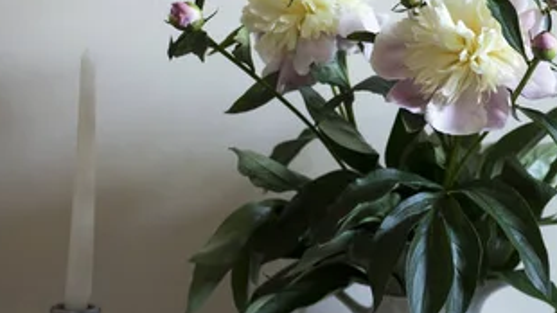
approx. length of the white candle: 0.24 m
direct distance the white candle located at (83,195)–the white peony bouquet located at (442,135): 0.34 m
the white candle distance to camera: 1.77 m
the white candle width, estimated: 0.02 m
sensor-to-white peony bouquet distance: 1.74 m
